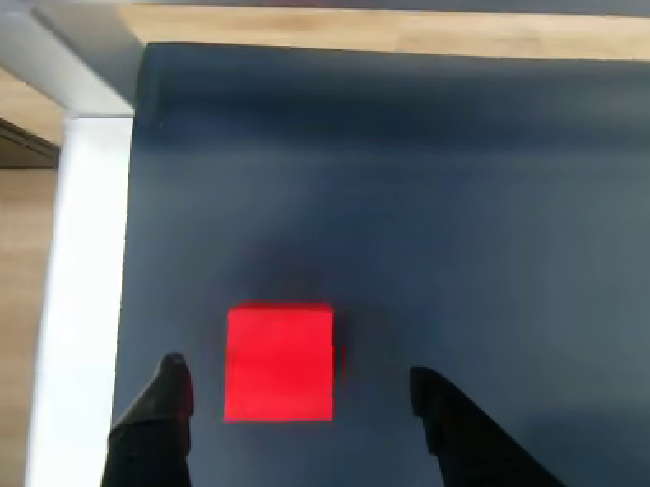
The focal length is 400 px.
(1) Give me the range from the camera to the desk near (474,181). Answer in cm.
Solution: Somewhere near 18.8 cm.
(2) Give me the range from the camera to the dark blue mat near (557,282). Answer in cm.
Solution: Somewhere near 18.6 cm.
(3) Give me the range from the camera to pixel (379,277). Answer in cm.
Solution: Somewhere near 18.4 cm.
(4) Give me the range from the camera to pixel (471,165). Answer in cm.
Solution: Somewhere near 18.8 cm.
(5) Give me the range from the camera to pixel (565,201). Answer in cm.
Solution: Somewhere near 18.8 cm.
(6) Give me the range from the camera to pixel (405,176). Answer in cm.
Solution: Somewhere near 18.7 cm.
